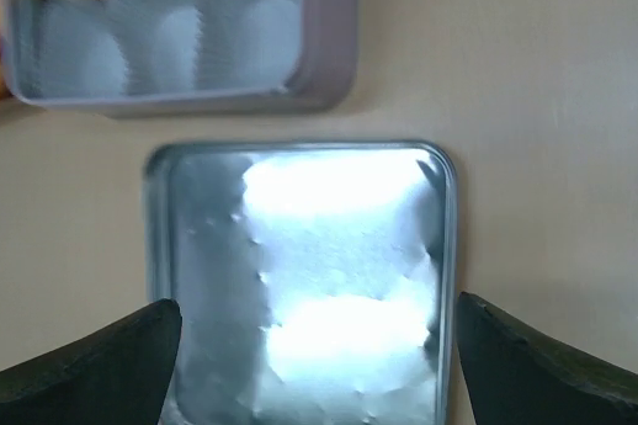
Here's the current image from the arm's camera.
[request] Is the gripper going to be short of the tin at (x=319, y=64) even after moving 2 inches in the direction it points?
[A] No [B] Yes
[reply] [B] Yes
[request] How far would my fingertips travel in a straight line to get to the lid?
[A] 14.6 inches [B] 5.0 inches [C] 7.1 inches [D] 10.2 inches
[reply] [B] 5.0 inches
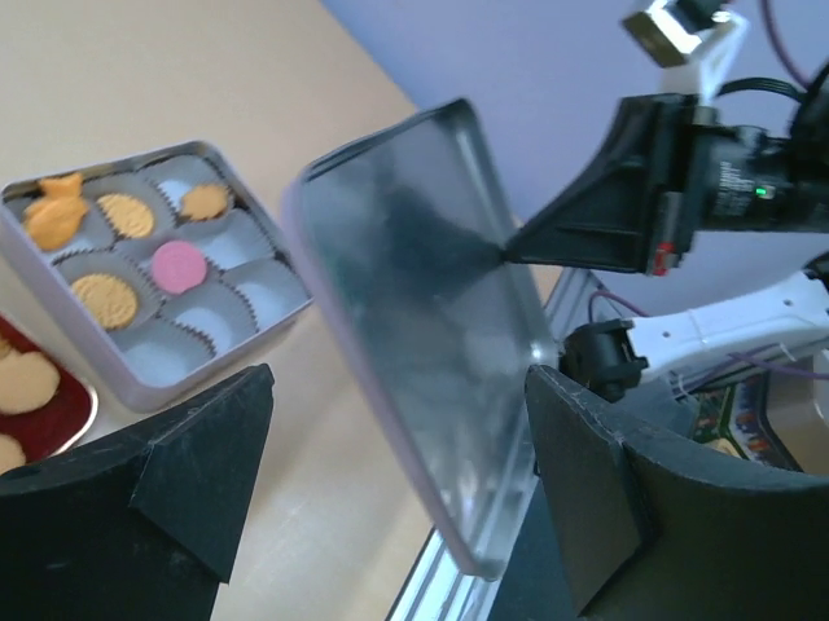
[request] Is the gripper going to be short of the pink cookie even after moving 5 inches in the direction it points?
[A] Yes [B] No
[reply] [A] Yes
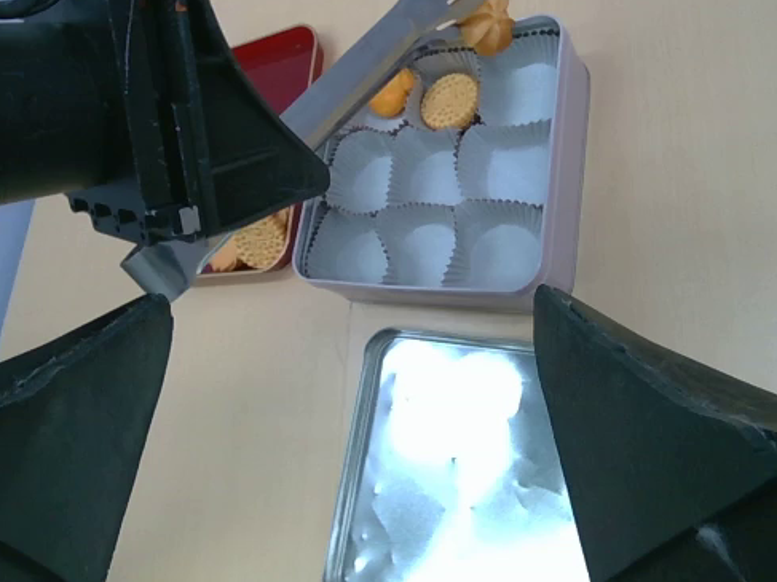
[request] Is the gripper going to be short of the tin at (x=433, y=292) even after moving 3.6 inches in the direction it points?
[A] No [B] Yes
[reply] [B] Yes
